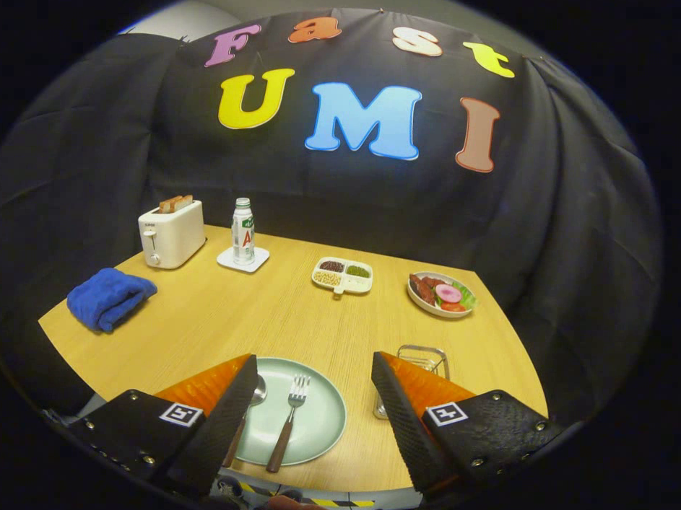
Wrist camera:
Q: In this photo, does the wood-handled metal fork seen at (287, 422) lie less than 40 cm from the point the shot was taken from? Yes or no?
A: Yes
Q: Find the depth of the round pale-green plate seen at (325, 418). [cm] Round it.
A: About 24 cm
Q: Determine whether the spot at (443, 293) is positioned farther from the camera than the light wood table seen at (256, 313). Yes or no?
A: Yes
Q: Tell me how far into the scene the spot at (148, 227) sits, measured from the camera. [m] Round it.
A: About 0.46 m
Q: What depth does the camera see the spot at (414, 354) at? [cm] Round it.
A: About 38 cm
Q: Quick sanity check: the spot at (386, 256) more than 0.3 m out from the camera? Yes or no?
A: Yes
